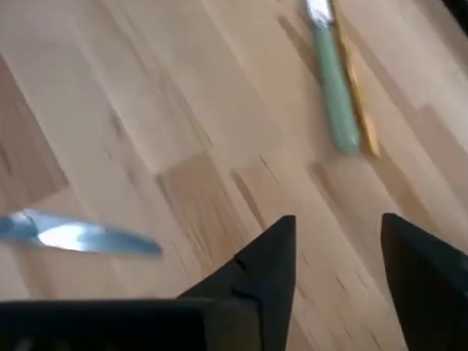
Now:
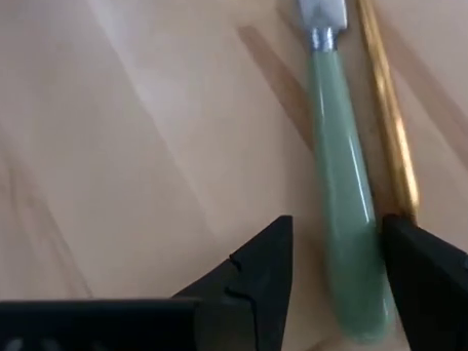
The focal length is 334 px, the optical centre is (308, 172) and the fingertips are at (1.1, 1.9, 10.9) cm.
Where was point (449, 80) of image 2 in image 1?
[377, 50]
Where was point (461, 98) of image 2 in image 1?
[383, 60]
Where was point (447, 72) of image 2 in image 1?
[376, 46]
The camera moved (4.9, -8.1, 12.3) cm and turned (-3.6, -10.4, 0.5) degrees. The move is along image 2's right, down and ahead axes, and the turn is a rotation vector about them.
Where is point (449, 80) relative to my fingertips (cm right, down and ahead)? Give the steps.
Same point in image 1: (377, 50)
Lens distortion: small
With the camera's turn undone = (377, 50) rotated by (3.6, 10.4, -0.5) degrees = (445, 17)
Shift in y = 17 − 80 = -63 px
Pixels from centre = 17 − 172 = -155 px
Depth = (focal length × move down − pixels from centre × move ahead) / shift = (334 × (-8.1) − (-155) × 12.3) / (-63) = (-2705.4 − (-1906.5)) / (-63) = -798.9 / (-63) = 12.7 cm
Right of the camera = (x − centre x) × depth / focal length = (449 − 308) × 12.7 / 334 = 5.4 cm
Down from the camera = (y − centre y) × depth / focal length = (80 − 172) × 12.7 / 334 = -3.5 cm
From the fingertips = (right, down, depth) − fingertips = (5.4, -3.5, 12.7) − (1.1, 1.9, 10.9) = (4.3, -5.4, 1.8) cm
Is that point where the fingertips would close? no
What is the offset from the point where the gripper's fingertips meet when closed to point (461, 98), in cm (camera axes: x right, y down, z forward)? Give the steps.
Same point in image 1: (383, 60)
Lens distortion: small
With the camera's turn undone = (383, 60) rotated by (3.6, 10.4, -0.5) degrees = (452, 27)
Shift in y = 27 − 98 = -71 px
Pixels from centre = 27 − 172 = -145 px
Depth = (focal length × move down − pixels from centre × move ahead) / shift = (334 × (-8.1) − (-145) × 12.3) / (-71) = (-2705.4 − (-1783.5)) / (-71) = -921.9 / (-71) = 13.0 cm
Right of the camera = (x − centre x) × depth / focal length = (461 − 308) × 13.0 / 334 = 6.0 cm
Down from the camera = (y − centre y) × depth / focal length = (98 − 172) × 13.0 / 334 = -2.9 cm
From the fingertips = (right, down, depth) − fingertips = (6.0, -2.9, 13.0) − (1.1, 1.9, 10.9) = (4.9, -4.8, 2.1) cm
Is that point where the fingertips would close? no
